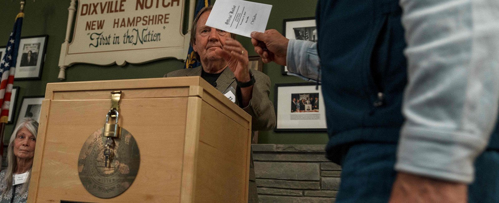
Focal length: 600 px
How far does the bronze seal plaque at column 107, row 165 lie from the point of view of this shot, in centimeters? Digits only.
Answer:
164.6
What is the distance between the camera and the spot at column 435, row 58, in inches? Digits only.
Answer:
47.2
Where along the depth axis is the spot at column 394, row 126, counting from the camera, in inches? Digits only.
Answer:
50.7
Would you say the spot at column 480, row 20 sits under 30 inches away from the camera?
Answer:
No.
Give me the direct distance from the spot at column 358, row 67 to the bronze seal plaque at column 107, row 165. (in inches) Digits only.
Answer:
29.3
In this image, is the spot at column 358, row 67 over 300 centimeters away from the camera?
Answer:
No.
